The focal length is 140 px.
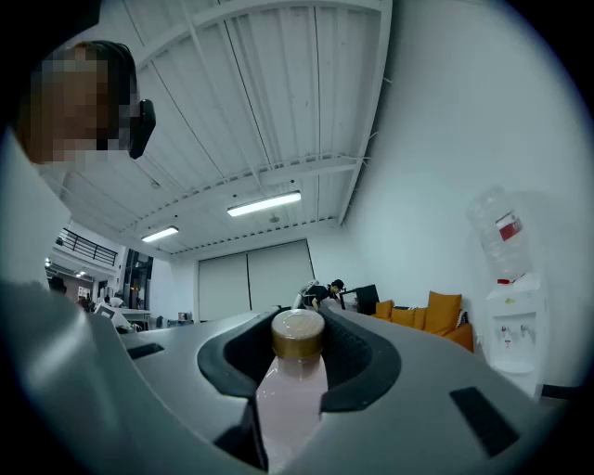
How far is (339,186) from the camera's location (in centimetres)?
257.6

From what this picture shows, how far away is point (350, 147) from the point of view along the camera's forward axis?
1.78 meters

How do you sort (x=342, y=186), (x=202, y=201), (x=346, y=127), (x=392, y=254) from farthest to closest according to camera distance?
(x=342, y=186) > (x=202, y=201) > (x=392, y=254) > (x=346, y=127)

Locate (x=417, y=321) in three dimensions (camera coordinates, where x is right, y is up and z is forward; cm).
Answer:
(118.7, -85.1, 103.9)

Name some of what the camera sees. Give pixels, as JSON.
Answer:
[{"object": "pale pink bottle", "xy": [290, 394]}]

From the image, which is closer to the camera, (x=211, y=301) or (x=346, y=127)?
(x=346, y=127)

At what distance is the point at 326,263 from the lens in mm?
3380

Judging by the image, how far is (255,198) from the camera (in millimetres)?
2467

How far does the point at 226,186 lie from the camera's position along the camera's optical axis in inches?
77.99

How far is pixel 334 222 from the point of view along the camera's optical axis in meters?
3.71

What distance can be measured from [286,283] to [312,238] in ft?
4.39

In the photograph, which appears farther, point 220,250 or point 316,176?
point 220,250

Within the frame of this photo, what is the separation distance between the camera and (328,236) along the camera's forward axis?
3.63 meters

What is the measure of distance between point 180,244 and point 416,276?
531.4 centimetres

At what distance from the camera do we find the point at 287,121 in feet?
4.49

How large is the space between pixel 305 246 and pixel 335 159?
2381 millimetres

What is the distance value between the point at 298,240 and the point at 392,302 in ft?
8.80

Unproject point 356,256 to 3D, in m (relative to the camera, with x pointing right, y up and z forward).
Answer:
(1.367, -0.455, 3.212)
